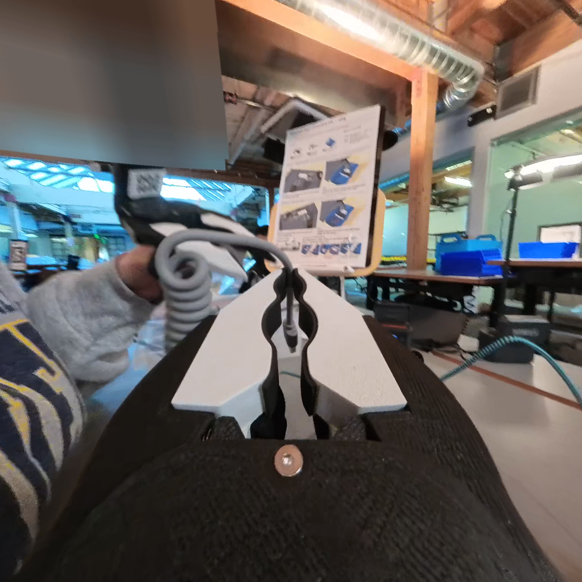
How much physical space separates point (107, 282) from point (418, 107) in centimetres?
358.5

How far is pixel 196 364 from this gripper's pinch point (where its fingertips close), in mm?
90

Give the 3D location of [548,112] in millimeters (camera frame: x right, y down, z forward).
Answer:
(2892, -2002, 2745)

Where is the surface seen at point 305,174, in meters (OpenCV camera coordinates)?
(0.043, -0.346, 0.726)

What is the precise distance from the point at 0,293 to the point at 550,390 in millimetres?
650

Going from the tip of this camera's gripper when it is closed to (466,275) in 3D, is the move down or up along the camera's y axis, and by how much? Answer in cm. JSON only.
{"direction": "up", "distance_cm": 9.5}

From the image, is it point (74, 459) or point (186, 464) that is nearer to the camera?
point (186, 464)

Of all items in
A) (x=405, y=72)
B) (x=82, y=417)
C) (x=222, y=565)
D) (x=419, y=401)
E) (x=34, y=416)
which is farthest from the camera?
(x=405, y=72)

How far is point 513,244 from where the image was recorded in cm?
306.3

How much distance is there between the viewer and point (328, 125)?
70.6cm

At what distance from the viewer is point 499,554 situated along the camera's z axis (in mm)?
39

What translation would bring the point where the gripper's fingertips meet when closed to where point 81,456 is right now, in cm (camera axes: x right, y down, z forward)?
(-21.1, 18.1, 9.3)

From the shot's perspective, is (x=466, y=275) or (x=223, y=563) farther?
(x=466, y=275)

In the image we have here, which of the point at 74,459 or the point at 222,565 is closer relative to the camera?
the point at 222,565

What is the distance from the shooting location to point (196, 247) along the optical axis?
201 millimetres

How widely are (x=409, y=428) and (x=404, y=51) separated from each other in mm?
3043

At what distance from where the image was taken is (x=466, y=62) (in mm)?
2303

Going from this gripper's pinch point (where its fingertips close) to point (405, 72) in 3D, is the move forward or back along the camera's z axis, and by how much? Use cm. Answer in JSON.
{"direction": "forward", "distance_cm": 250.2}

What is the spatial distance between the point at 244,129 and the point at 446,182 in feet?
12.438

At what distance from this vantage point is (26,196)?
16.124 feet

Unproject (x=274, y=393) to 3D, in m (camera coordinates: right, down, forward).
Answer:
(-0.005, 0.032, 0.077)

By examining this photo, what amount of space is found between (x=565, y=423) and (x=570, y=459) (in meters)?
0.073

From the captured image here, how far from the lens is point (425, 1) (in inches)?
96.58

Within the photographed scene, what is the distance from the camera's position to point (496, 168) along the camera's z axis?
3.293m

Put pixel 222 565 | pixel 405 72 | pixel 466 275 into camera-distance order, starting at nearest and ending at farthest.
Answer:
pixel 222 565
pixel 466 275
pixel 405 72

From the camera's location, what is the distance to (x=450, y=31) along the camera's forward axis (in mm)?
2395

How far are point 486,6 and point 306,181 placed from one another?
3085 millimetres
